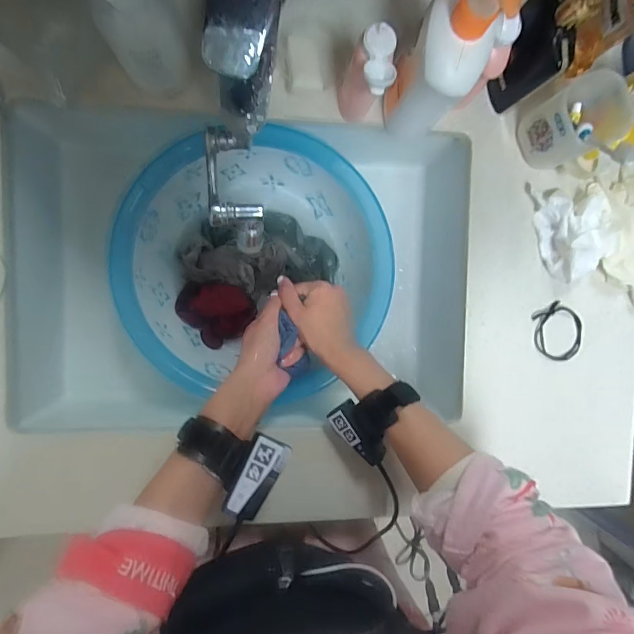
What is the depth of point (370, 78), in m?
0.382
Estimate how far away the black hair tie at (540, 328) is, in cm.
50.0
